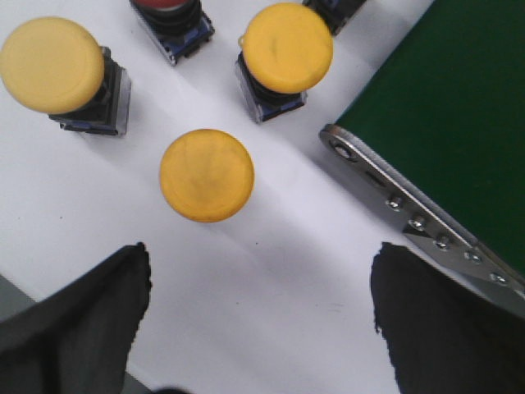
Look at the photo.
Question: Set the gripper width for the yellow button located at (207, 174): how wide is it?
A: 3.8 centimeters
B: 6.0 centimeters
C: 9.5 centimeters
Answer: A

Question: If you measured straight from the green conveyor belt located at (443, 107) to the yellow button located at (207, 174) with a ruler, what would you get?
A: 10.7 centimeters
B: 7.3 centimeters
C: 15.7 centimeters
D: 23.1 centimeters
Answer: A

